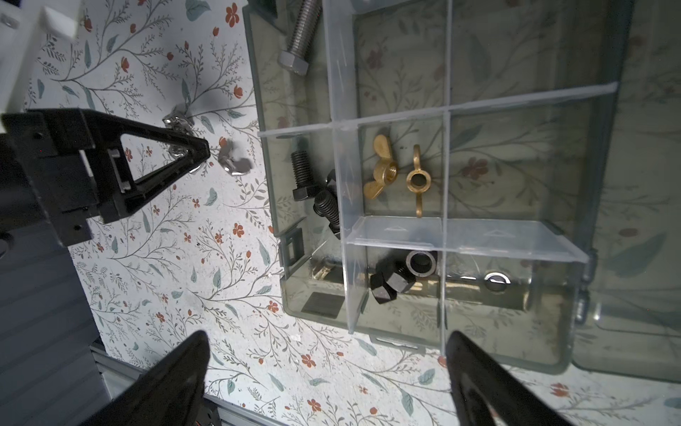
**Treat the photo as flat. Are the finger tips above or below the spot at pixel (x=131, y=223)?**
The finger tips appear below the spot at pixel (x=131, y=223) in the photo.

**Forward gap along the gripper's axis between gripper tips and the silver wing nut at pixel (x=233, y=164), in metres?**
Approximately 0.192 metres.

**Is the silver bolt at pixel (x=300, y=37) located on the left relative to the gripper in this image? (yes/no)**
yes

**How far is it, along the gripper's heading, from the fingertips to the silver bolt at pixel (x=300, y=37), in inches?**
Roughly 6.2 inches.

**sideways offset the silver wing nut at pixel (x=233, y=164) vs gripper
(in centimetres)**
About 10.0 centimetres left, I think.

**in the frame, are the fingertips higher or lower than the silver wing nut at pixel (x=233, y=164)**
In the frame, the fingertips appear lower than the silver wing nut at pixel (x=233, y=164).

